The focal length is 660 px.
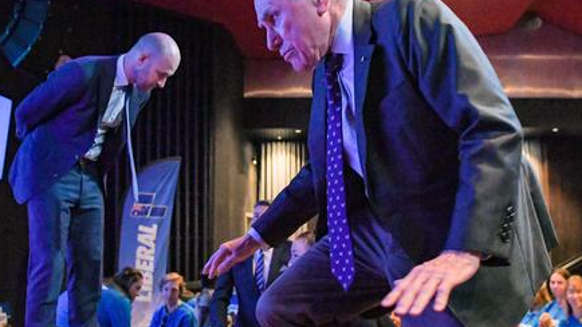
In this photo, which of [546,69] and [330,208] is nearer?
[330,208]

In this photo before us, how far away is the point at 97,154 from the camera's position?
2629 mm

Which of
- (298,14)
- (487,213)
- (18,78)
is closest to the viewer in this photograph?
(487,213)

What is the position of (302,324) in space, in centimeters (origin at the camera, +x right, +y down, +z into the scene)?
(3, 37, 153)

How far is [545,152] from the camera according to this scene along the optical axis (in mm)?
10448

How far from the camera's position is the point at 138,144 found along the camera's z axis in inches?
294

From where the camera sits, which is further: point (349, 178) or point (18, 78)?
point (18, 78)

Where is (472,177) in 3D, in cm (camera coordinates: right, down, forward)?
(32, 2, 116)

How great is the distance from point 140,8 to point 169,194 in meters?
2.05

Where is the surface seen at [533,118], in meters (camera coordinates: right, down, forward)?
(3.51, -0.65, 9.46)

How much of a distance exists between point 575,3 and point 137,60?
7.32 metres

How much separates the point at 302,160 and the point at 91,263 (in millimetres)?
7858

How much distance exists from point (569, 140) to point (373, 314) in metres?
10.2

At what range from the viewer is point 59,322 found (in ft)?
12.8

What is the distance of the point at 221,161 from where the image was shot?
8.10m

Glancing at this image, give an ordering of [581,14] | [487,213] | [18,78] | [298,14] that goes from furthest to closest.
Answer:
[581,14]
[18,78]
[298,14]
[487,213]

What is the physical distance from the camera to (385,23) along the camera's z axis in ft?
4.47

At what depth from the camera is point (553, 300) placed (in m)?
5.03

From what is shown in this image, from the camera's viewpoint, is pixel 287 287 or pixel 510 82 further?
pixel 510 82

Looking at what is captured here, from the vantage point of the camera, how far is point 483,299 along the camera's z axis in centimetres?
124

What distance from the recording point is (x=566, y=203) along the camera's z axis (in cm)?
1077

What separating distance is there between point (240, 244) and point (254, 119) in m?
7.82

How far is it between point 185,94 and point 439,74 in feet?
21.9
